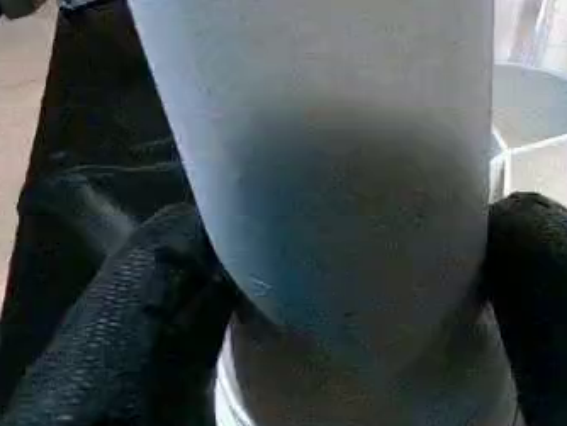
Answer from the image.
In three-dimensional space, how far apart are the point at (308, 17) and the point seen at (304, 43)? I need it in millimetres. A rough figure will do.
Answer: 3
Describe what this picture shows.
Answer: A close-up view of a large pale, smooth object with a rounded lower end and a dark shadowy patch, with black textured gripper fingers on either side and another pale object below it.
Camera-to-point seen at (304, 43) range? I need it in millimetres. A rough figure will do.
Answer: 64
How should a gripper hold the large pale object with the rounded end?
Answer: Gently, by its opposite sides
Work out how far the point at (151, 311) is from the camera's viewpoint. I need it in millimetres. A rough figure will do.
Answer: 80
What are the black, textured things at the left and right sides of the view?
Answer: Gripper fingers
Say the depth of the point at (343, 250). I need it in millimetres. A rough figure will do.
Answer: 81
